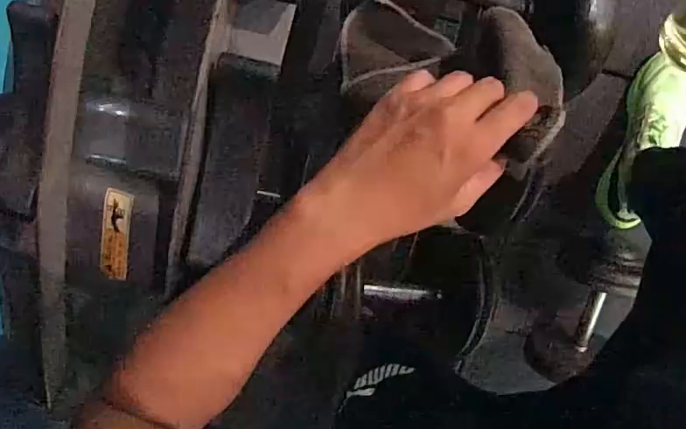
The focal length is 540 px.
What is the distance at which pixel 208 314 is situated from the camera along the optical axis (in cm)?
33.6

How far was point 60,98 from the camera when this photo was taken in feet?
1.18

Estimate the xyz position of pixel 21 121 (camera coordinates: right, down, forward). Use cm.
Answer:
(-24.7, -5.6, 35.7)

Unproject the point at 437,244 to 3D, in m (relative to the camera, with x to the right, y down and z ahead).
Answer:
(0.132, 0.043, 0.755)

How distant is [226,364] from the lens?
1.150 ft

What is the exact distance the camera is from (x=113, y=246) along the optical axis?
43.5 cm

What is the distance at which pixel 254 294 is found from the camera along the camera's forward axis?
1.106 feet

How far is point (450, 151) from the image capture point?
0.32 meters

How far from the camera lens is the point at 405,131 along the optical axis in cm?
32.6

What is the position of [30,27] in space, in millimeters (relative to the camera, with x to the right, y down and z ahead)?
(-232, -120, 329)

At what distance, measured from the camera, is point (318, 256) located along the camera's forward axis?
0.33m

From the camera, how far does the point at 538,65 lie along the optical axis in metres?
0.38
